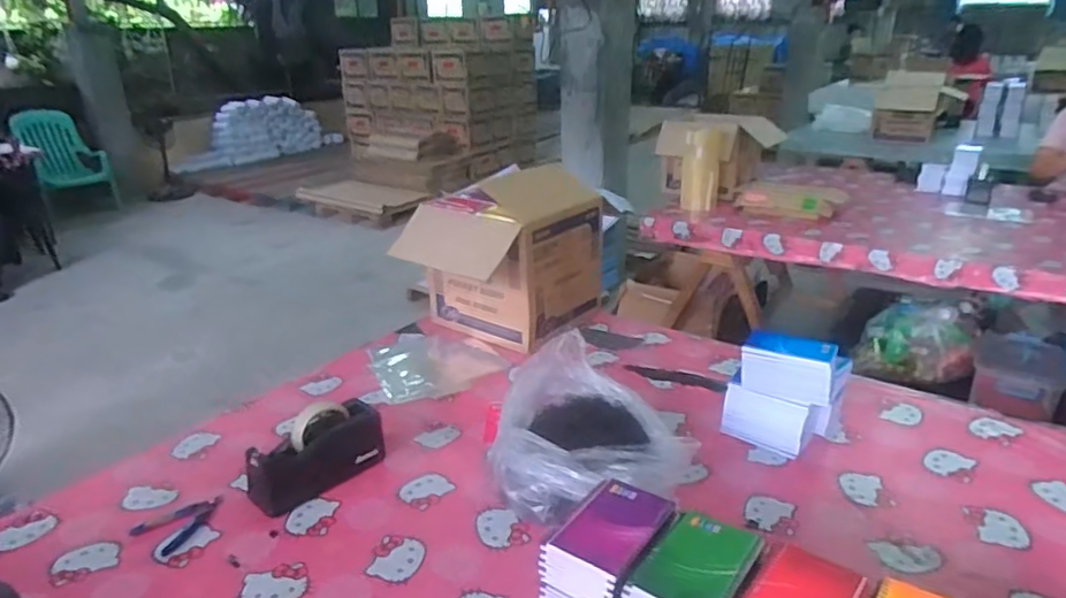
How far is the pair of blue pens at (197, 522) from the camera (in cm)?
96.7
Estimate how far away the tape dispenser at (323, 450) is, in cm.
103.2
